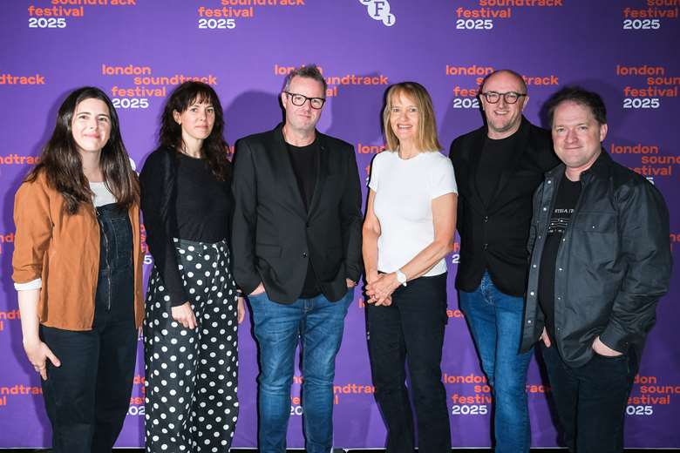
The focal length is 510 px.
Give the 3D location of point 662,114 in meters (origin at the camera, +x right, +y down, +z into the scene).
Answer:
(2.05, -0.71, 3.23)

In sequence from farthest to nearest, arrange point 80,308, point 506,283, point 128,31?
point 128,31 → point 506,283 → point 80,308

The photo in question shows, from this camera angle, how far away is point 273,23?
3.17 metres

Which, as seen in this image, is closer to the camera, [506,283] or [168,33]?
[506,283]

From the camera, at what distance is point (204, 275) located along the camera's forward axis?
7.81 ft

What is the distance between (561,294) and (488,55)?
5.88ft

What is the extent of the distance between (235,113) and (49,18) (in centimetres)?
128

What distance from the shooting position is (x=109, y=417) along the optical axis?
7.77 feet

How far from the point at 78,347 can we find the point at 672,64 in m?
3.71

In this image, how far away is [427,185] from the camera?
2.47m

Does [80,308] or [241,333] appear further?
[241,333]

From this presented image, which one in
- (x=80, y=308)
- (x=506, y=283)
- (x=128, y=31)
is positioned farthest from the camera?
(x=128, y=31)

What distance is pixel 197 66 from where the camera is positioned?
318 cm

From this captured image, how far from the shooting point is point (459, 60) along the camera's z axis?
10.5 ft

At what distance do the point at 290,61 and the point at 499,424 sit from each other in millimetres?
2416

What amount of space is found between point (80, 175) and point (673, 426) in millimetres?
3823

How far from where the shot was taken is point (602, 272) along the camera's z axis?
1.97 meters

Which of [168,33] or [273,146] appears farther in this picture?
[168,33]

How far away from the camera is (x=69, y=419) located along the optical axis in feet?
6.95

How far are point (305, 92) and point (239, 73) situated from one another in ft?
2.90

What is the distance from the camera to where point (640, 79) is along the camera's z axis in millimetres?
3213

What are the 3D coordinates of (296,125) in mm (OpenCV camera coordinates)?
(-216, -507, 2535)

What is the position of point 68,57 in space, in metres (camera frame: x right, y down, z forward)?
(-1.69, -1.05, 3.16)
